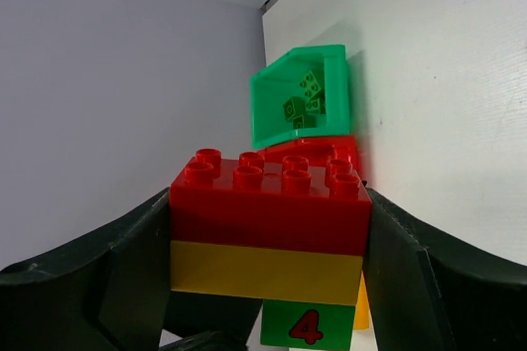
Prompt: What is the distance between the camera and the green brick at column 325, row 324?
A: 13 centimeters B: 8 centimeters C: 20 centimeters
Response: A

Prompt: Please report the distance between the lens and the yellow brick at column 301, row 277.
A: 12 centimeters B: 21 centimeters C: 7 centimeters
Response: A

Prompt: Regardless of distance from the camera, is the yellow brick at column 301, row 277 or the green brick at column 325, row 324 bigger?
A: the yellow brick B: the green brick
Response: A

